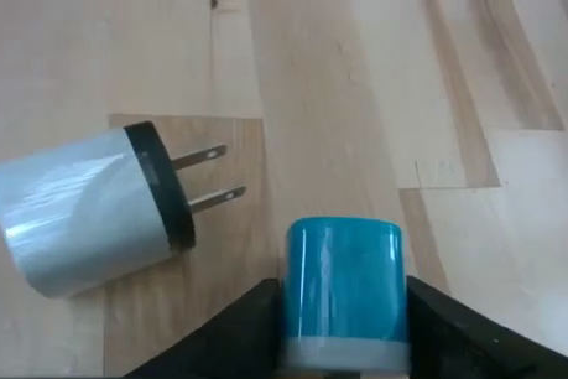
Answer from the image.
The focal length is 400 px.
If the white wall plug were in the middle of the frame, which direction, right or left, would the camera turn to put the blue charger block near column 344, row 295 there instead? right
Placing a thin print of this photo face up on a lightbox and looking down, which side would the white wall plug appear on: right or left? left
